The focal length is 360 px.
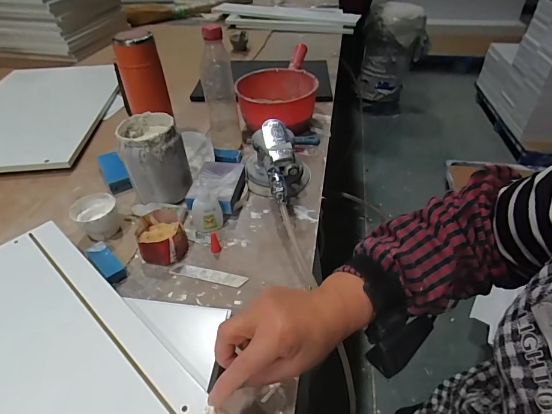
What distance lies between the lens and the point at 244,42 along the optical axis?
1171mm

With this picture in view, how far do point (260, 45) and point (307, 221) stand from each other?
2.959 ft

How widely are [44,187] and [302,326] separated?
1.820 feet

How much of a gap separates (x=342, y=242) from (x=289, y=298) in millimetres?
1373

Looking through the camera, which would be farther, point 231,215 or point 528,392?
point 231,215

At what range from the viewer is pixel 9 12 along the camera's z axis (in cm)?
105.3

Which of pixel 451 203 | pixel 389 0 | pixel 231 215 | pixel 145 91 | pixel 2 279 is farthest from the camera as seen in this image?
pixel 389 0

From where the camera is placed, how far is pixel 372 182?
80.65 inches

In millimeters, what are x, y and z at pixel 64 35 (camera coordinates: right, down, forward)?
(-631, -511, 1064)

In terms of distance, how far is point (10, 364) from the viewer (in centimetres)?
35.3

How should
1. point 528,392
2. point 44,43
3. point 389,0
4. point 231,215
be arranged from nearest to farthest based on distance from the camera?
point 528,392, point 231,215, point 44,43, point 389,0

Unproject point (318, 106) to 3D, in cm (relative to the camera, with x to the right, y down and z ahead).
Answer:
(9.8, -23.0, 81.6)

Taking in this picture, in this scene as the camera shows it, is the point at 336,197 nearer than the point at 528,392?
No

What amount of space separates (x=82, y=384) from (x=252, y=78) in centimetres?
63.2

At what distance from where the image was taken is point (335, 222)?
1719 mm

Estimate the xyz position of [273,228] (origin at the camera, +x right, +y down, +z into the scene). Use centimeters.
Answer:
(-0.4, 3.3, 53.4)

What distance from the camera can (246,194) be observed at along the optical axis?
0.58 meters

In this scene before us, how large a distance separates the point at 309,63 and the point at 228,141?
1.566ft

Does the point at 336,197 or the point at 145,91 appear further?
the point at 336,197

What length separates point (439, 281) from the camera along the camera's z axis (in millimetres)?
339

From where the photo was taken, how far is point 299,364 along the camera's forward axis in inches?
11.75

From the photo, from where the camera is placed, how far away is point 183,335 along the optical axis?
14.41 inches

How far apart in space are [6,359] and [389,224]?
1.349ft
